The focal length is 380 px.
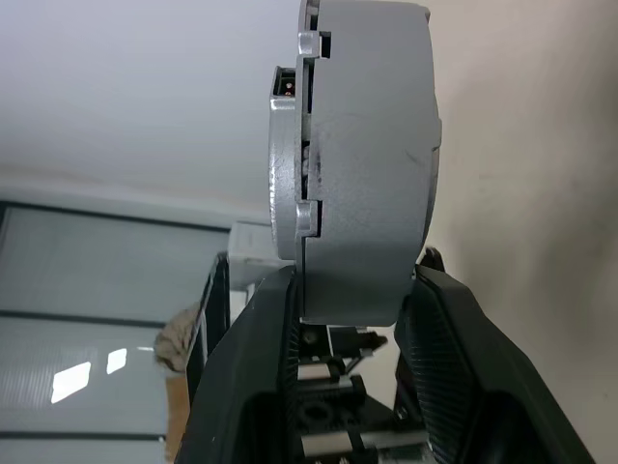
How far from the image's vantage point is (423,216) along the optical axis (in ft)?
0.250

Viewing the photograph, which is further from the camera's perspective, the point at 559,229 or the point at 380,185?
the point at 559,229

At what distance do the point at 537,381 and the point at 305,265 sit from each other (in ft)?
0.153

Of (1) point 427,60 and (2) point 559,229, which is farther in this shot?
(2) point 559,229

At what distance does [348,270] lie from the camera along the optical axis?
3.30 inches

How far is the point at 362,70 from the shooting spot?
0.079 m

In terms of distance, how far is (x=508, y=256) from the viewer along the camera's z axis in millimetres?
207

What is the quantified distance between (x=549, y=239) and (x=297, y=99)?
0.159 meters

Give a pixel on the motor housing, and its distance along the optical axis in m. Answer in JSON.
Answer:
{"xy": [372, 174], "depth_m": 0.076}

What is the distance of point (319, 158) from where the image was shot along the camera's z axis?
7.6 cm

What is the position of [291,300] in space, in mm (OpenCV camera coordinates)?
(-3, 13, 75)

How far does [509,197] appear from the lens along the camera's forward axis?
8.27 inches

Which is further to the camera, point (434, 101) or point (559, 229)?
point (559, 229)

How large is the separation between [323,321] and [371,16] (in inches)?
2.80

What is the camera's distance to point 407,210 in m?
0.077

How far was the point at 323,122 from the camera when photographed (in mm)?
77

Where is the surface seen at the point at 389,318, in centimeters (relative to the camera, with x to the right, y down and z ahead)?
(2.0, 2.0, 9.0)
